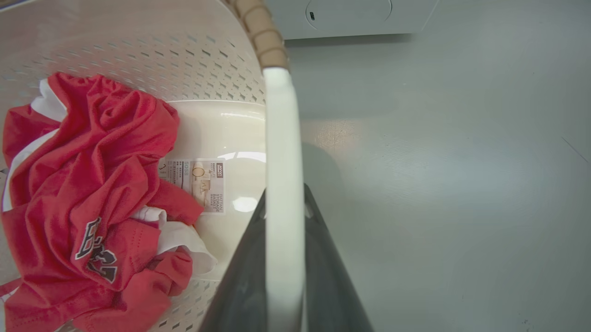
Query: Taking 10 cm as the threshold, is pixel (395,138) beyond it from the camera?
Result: Yes
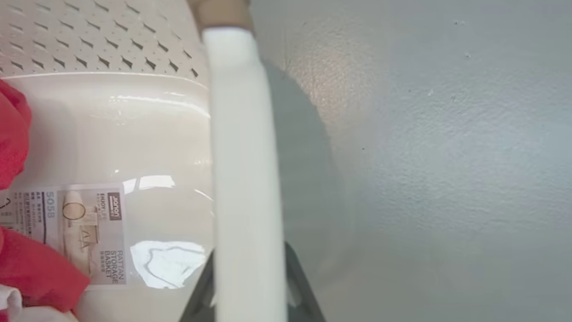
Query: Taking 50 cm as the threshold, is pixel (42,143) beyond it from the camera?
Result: No
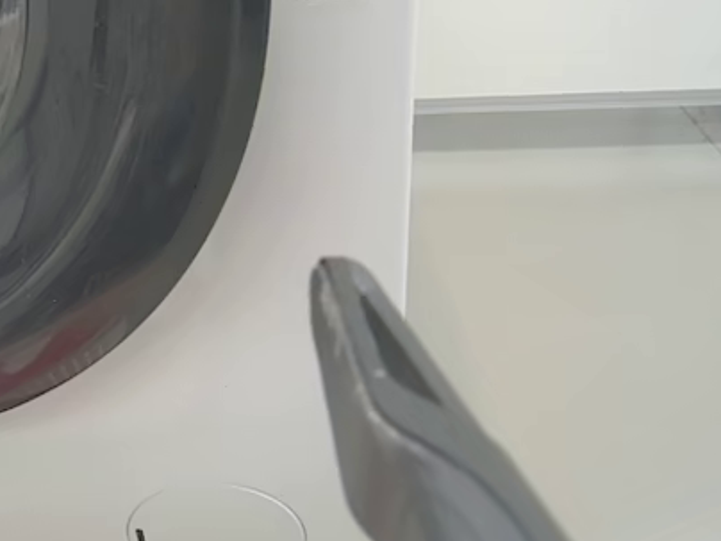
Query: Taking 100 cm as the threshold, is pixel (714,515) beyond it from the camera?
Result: No
